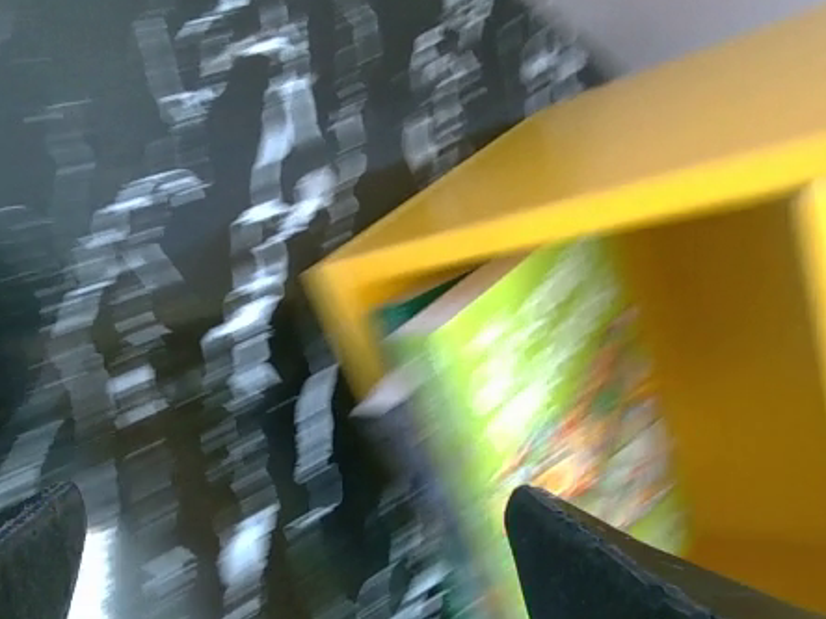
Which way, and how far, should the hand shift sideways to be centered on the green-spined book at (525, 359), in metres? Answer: 0.090 m to the right
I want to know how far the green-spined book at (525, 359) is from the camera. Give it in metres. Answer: about 0.301 m
